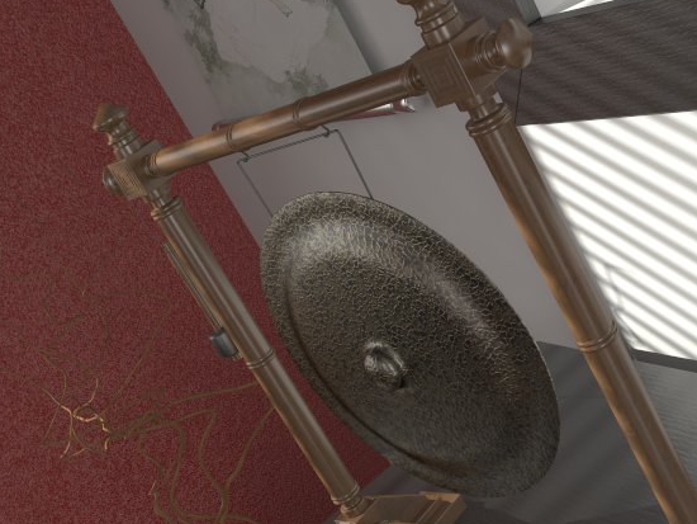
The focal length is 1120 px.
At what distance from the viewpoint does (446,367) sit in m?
0.79

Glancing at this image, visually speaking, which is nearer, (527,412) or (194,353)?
(527,412)

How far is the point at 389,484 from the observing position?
1209 millimetres

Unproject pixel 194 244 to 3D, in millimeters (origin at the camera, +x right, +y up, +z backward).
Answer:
(-127, 14, -952)

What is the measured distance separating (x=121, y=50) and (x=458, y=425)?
1.46 metres

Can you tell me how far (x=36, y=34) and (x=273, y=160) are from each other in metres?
0.50

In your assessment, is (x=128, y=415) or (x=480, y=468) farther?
(x=128, y=415)

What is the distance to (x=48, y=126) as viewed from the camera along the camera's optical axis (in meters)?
2.06

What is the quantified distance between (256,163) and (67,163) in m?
0.36

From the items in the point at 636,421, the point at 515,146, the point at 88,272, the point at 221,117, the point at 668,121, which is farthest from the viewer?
the point at 88,272

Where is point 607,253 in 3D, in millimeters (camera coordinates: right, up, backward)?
(280, 10, -1204)

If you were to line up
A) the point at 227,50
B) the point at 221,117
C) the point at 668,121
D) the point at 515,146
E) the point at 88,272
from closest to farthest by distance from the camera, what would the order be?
1. the point at 515,146
2. the point at 668,121
3. the point at 227,50
4. the point at 221,117
5. the point at 88,272

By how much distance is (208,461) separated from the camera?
222 centimetres

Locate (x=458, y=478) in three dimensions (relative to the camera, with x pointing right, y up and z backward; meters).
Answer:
(0.09, -0.17, -0.89)

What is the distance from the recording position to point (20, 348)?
2058 millimetres

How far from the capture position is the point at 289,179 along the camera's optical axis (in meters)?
1.88

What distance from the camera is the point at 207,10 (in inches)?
66.4

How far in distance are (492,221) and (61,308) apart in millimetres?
1000

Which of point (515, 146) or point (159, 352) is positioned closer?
point (515, 146)

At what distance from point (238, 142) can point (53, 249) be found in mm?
1340

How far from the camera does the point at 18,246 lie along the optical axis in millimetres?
2048

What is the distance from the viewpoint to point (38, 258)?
2.06 metres

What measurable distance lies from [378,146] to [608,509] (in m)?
0.70
